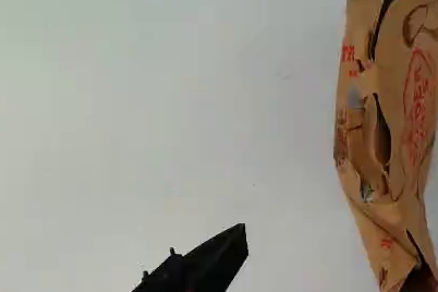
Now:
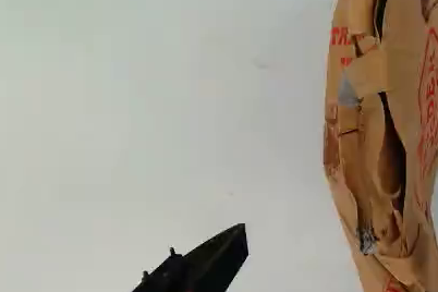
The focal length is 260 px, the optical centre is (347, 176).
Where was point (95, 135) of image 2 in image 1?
[141, 133]
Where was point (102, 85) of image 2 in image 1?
[151, 91]
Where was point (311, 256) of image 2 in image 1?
[321, 241]
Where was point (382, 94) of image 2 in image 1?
[375, 94]
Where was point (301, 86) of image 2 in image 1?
[316, 93]
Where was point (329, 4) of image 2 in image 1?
[340, 26]
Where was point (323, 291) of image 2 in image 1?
[331, 274]
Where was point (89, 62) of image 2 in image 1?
[141, 72]
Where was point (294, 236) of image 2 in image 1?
[307, 223]
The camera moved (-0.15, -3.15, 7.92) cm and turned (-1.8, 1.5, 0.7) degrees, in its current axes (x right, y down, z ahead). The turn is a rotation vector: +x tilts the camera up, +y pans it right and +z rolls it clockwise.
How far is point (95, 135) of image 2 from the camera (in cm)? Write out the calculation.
Match in image 1: (141, 133)
Lens distortion: too large to triangulate
Depth ≈ 47.7 cm
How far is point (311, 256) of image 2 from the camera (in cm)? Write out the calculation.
Match in image 1: (321, 241)
Lens distortion: small
Corrected for the turn = (321, 241) rotated by (1.8, -1.5, -0.7) degrees = (315, 233)
Disparity in y = 233 − 256 = -23 px
Pixels from centre = 233 − 176 = 57 px
Depth = (focal length × move down − pixels from centre × move ahead) / disparity = (260 × (-3.15) − 57 × 7.92) / (-23) = (-819 − 451.44) / (-23) = -1270.44 / (-23) = 55.2 cm
